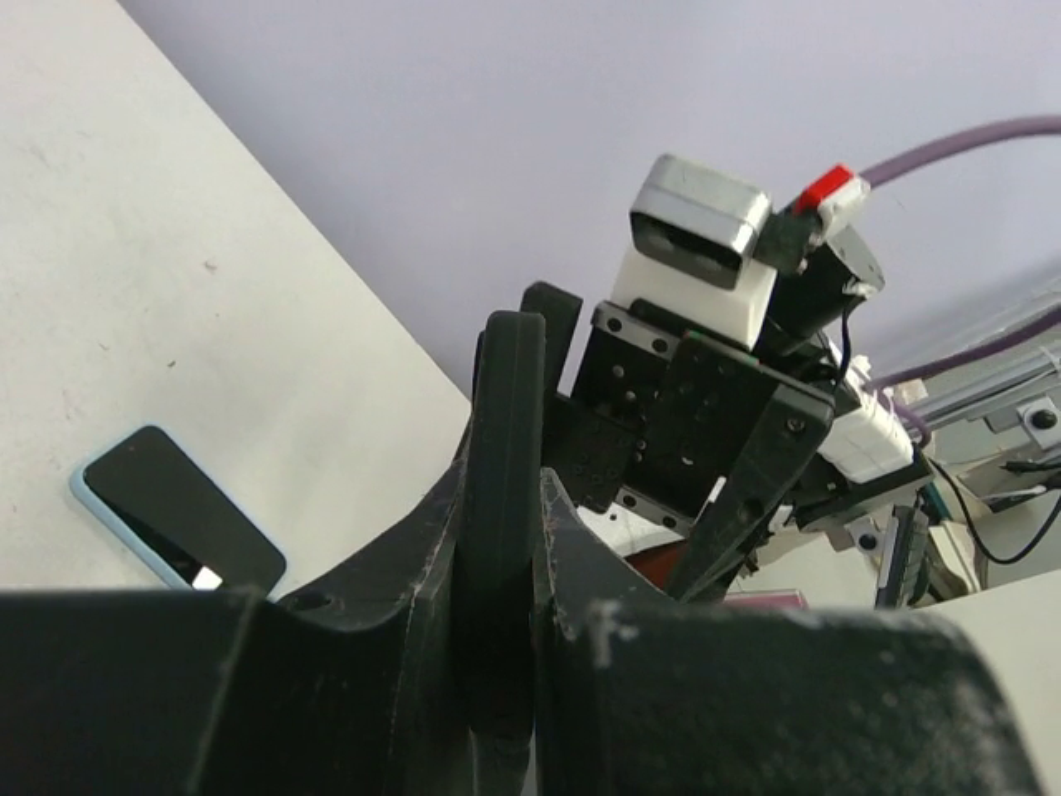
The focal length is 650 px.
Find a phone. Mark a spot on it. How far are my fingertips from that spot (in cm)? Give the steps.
Where the fingertips would meet: pixel (505, 480), depth ~ 14.9 cm
Phone: pixel (145, 490), depth ~ 43.0 cm
Ahead = object depth - fingertip depth = 43.0 - 14.9 = 28.1 cm
Right of the fingertips ~ -24.9 cm
Down from the fingertips ~ 3.9 cm
Distance = sqrt(ahead**2 + right**2 + down**2) = sqrt(28.1**2 + (-24.9)**2 + 3.9**2) = 37.7 cm
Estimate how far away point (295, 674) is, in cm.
4.5
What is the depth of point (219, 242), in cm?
60.7
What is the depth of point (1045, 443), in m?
0.715
